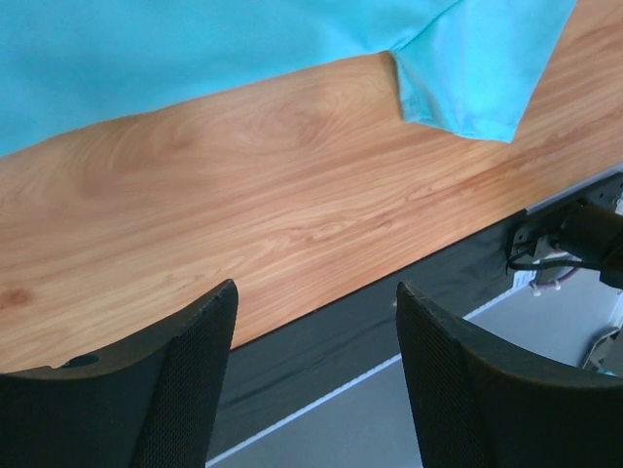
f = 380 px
Where does the teal cloth seen at [85, 62] sit laterally compared with the fingertips?
It's 10.7 cm left.

gripper pushed 4 cm where it points... still short of the teal cloth seen at [85, 62]?
Yes.

